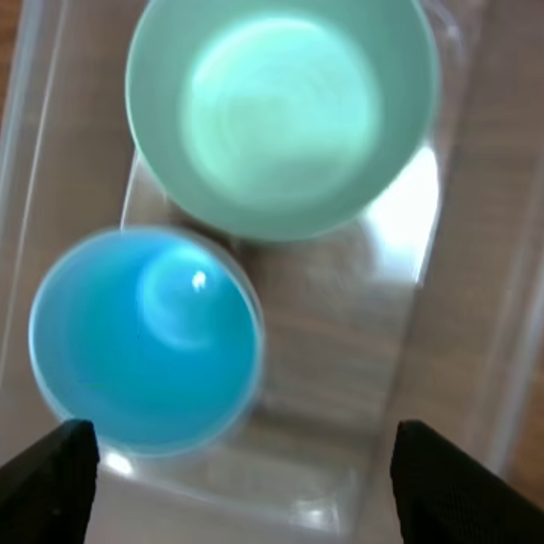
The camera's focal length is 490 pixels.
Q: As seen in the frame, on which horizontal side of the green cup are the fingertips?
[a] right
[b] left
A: [b]
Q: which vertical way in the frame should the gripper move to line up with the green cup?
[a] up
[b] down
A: [a]
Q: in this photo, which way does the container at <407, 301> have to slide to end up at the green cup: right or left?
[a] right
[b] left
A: [b]
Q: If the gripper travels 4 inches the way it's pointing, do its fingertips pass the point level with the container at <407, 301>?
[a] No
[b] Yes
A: [a]
